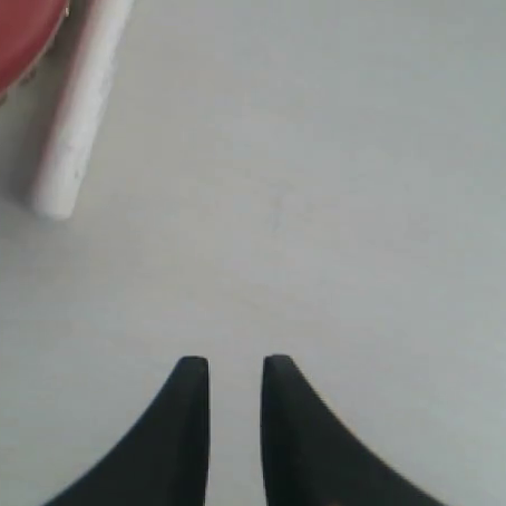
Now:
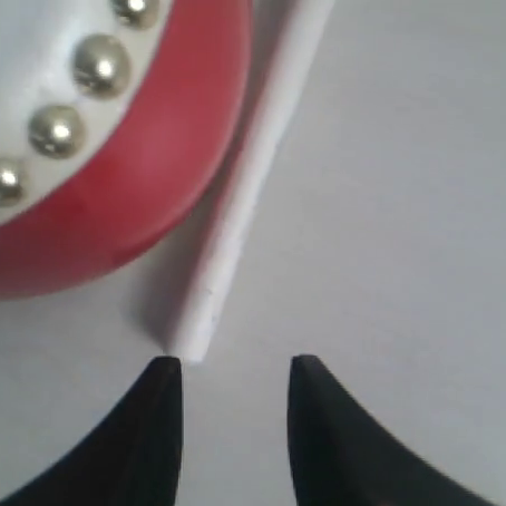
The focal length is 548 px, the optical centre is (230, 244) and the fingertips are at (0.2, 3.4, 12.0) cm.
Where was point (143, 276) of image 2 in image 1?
[5, 133]
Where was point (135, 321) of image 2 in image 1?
out of view
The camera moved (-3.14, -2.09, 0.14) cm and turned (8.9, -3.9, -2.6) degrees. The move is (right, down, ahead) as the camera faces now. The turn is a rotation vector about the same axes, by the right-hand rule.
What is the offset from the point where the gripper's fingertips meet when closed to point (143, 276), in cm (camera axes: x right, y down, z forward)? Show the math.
Match in image 1: (5, 133)
Lens distortion: small
Without the rotation = (5, 133) rotated by (-8.9, 3.9, 2.6) degrees = (55, 212)
Parallax in x = 55 - 143 = -88 px
Pixels from centre = 55 - 230 = -175 px
Depth = (focal length * move right - pixels from centre * move ahead) / parallax = (548 * (-3.14) - (-175) * 0.14) / (-88) = (-1720.72 - (-24.5)) / (-88) = -1696.22 / (-88) = 19.3 cm
Right of the camera = (x - centre x) * depth / focal length = (143 - 230) * 19.3 / 548 = -3.1 cm
Down from the camera = (y - centre y) * depth / focal length = (276 - 244) * 19.3 / 548 = 1.1 cm
Offset = (right, down, depth) - fingertips = (-3.1, 1.1, 19.3) - (0.2, 3.4, 12.0) = (-3.3, -2.3, 7.3) cm
Between the fingers? no
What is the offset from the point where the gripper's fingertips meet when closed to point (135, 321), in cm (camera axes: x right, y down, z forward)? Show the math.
Match in image 1: out of view, so can't triangulate
Depth ~ 18.6 cm
Right of the camera = (x - centre x) * depth / focal length = (135 - 230) * 18.6 / 548 = -3.2 cm
Down from the camera = (y - centre y) * depth / focal length = (321 - 244) * 18.6 / 548 = 2.6 cm
Offset = (right, down, depth) - fingertips = (-3.2, 2.6, 18.6) - (0.2, 3.4, 12.0) = (-3.4, -0.8, 6.6) cm
Between the fingers? no
